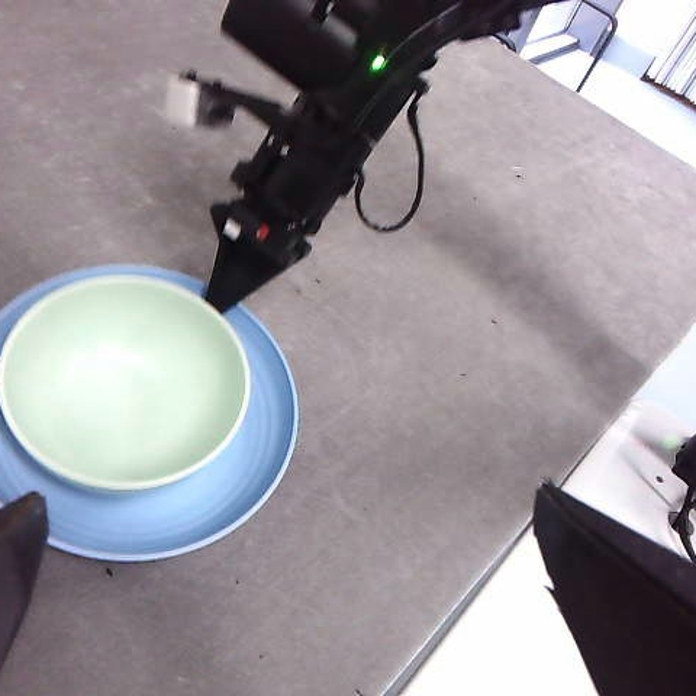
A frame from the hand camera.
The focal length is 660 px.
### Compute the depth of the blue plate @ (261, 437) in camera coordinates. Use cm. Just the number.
44.9

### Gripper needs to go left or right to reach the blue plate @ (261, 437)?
left

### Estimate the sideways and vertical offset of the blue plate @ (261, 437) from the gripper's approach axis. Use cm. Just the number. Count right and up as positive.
(-2.3, -14.3)

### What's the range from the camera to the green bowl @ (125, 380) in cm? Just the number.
45.1

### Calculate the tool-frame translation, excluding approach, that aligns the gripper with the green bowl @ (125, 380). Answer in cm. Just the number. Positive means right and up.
(-11.6, -10.7)

